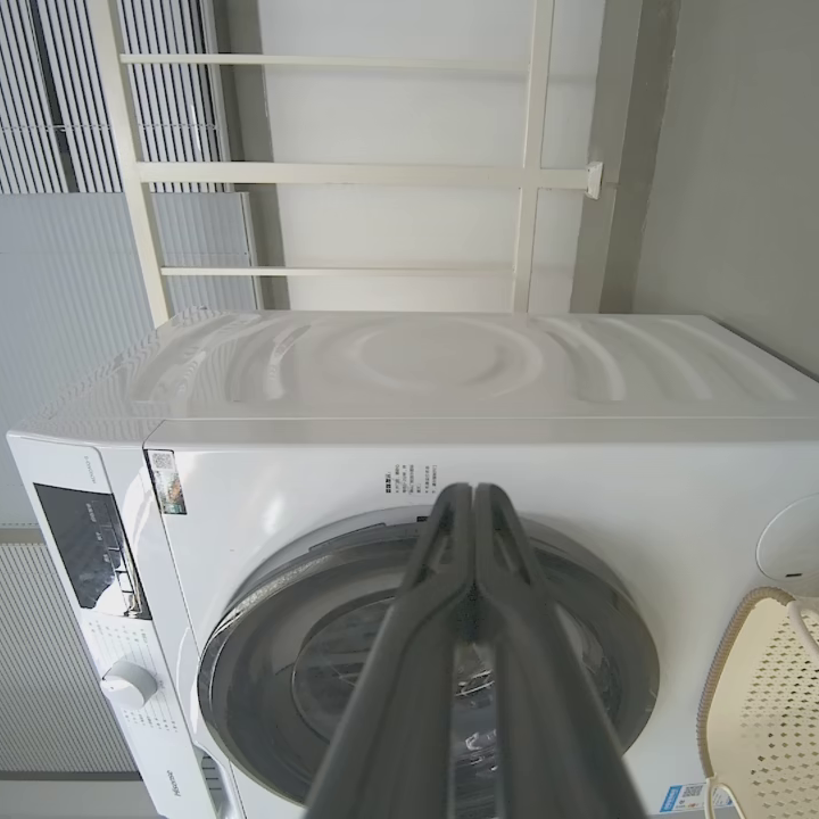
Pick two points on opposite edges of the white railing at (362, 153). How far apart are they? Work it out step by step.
Real size ≈ 80.6 cm
Opposite edges: (118, 162), (541, 147)
Apparent size = sqrt((541 - 118)^2 + (162 - 147)^2) = 423 px
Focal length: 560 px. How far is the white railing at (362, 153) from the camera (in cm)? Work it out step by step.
Depth = focal length * real size / apparent size = 560 * 80.6 / 423 = 106.7 cm
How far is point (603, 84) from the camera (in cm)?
109.1
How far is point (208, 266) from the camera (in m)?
1.209
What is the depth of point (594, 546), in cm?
51.4
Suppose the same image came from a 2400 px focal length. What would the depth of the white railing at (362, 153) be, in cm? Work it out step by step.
Depth = focal length * real size / apparent size = 2400 * 80.6 / 423 = 457.3 cm
